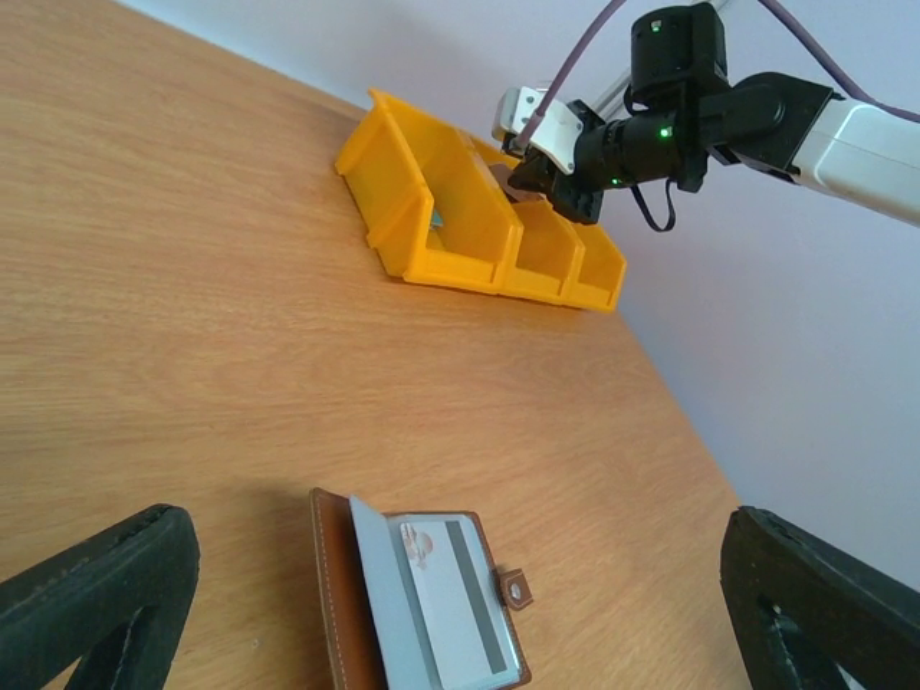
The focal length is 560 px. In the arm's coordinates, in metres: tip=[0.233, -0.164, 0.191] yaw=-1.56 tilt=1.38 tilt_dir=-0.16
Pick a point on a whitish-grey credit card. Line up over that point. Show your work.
Whitish-grey credit card: pixel (457, 601)
Going straight down, the gripper lands: below the picture
Error right in the picture ≈ 0.142 m
Error up in the picture ≈ 0.092 m
Picture right, in the arm's axes = (cos(yaw), sin(yaw)) = (cos(-1.56), sin(-1.56)) = (0.011, -1.000)
Picture up, in the arm's axes = (-sin(yaw), cos(yaw)) = (1.000, 0.011)
Move = error right · picture right + error up · picture up = 0.142 · (0.011, -1.000) + 0.092 · (1.000, 0.011) = (0.094, -0.141) m
New position = tip + move = (0.233, -0.164) + (0.094, -0.141) = (0.327, -0.305) m
Distance to move = √(0.094² + (-0.141)²) = 0.169 m
Lined up before moving (within 0.02 m)? 0.169 ≥ 0.02, so no
